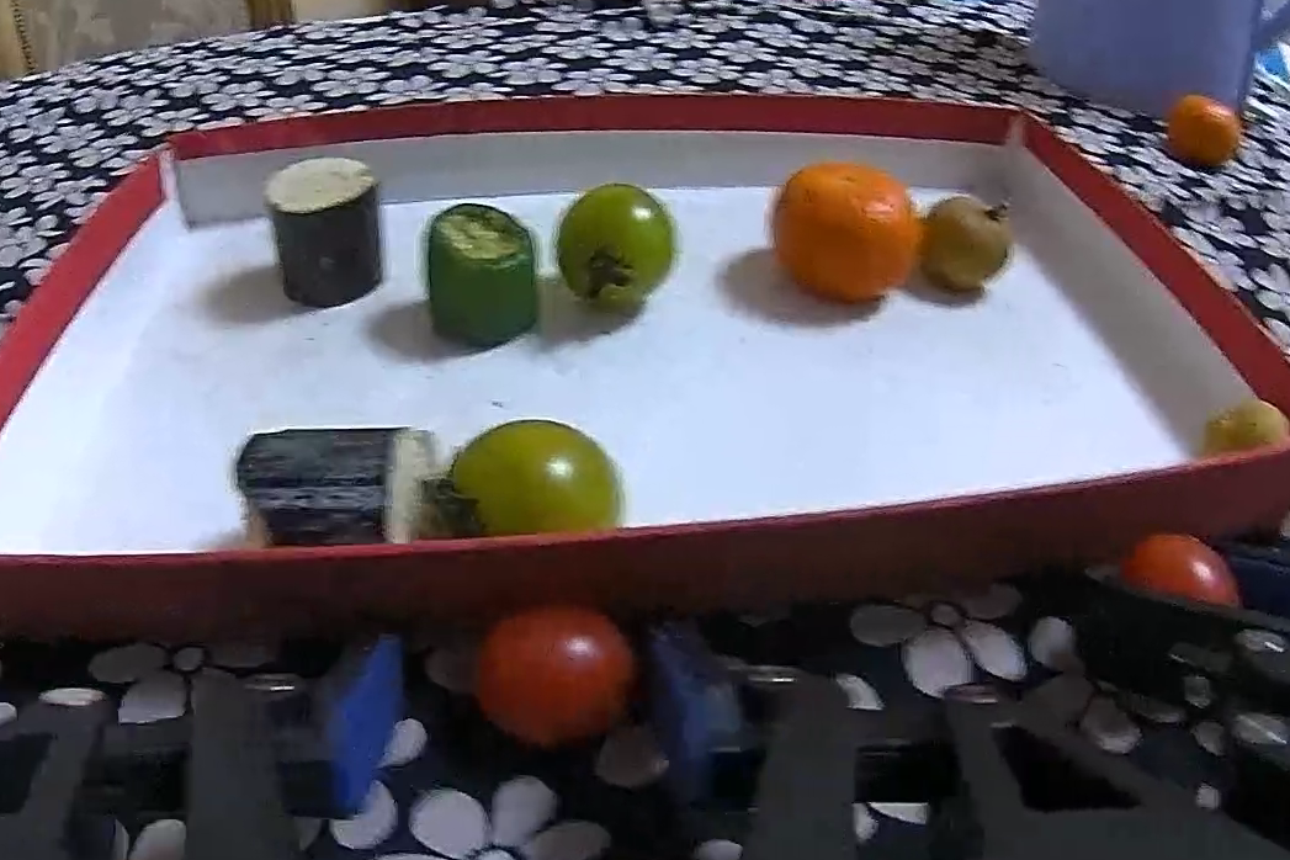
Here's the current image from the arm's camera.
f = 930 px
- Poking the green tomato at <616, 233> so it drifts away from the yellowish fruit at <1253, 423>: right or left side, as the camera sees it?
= right
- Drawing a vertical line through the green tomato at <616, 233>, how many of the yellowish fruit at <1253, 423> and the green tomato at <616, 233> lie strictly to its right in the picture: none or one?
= one
